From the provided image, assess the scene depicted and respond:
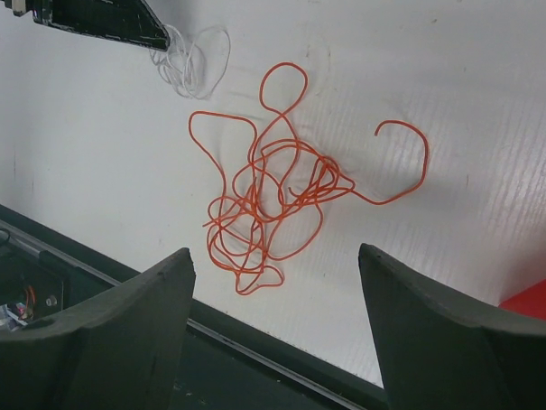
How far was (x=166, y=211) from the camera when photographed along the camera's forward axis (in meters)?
0.34

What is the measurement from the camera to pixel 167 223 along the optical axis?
1.136ft

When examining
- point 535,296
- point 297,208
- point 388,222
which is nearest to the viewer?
point 535,296

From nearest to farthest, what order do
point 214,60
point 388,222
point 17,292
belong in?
1. point 388,222
2. point 214,60
3. point 17,292

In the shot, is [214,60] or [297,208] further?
[214,60]

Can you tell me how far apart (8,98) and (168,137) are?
272 millimetres

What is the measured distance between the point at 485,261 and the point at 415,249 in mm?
43

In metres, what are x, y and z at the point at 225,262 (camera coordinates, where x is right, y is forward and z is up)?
(-0.043, 0.319, -0.052)

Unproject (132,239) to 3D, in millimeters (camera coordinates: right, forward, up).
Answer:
(-149, 373, -37)

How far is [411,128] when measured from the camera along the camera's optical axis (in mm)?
234

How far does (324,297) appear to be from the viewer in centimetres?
27.7

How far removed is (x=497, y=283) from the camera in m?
0.22

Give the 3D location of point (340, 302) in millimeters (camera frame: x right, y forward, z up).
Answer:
(53, 271, -75)

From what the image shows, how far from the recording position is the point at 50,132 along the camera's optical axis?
1.367 ft

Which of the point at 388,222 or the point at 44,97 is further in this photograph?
the point at 44,97

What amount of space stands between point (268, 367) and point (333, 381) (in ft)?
0.20

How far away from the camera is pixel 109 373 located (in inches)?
2.95

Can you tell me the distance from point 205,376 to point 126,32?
1.012 ft

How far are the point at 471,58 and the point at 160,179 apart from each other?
0.27 meters

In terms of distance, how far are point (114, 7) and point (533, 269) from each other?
0.33 metres

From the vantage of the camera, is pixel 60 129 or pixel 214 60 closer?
pixel 214 60

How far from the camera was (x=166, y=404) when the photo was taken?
0.11m

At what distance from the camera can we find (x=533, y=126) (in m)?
0.20
